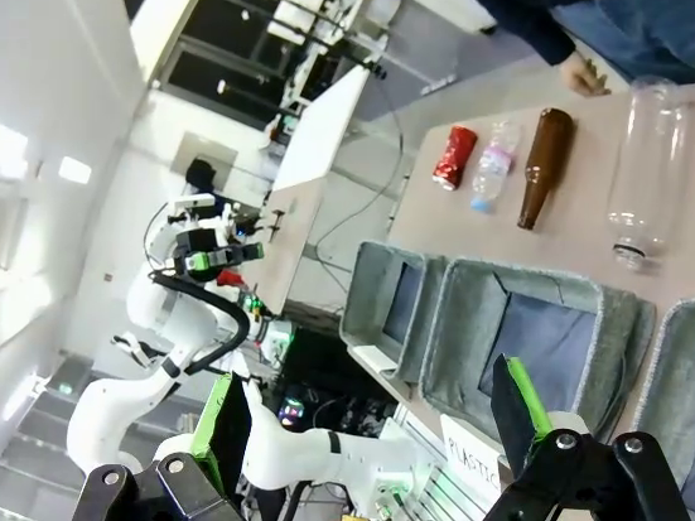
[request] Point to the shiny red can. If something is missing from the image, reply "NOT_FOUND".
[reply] <455, 157>
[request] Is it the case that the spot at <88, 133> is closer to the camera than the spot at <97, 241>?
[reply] yes
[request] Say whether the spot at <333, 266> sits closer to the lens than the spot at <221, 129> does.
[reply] yes
